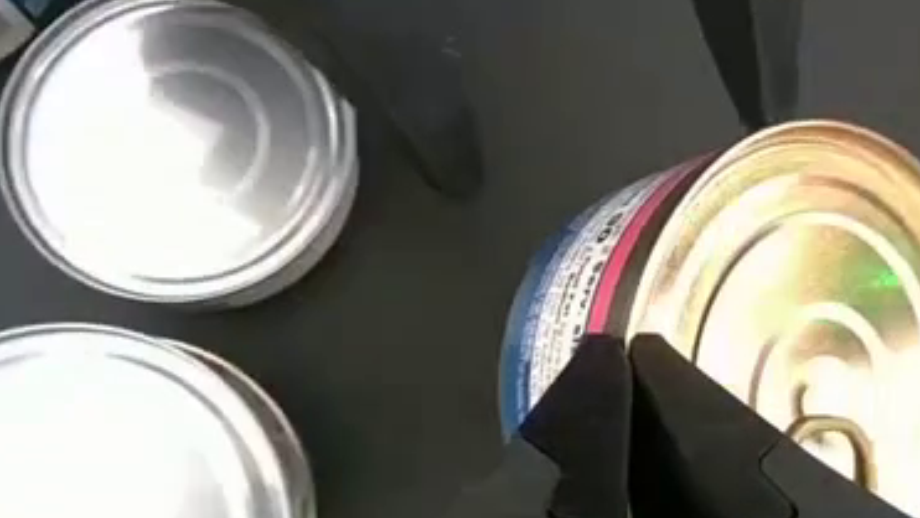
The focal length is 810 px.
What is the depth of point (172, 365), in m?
0.152
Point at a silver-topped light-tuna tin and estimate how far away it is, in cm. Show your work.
Location: (174, 127)
Edge pixels: (7, 95), (348, 208)
Size in pixels = sqrt((348 - 7)^2 + (208 - 95)^2) = 359 px
True size: about 8.7 cm
Depth = focal length * true size / size in pixels = 810 * 8.7 / 359 = 19.6 cm
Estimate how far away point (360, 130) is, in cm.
24.5
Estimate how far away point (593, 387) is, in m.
0.087
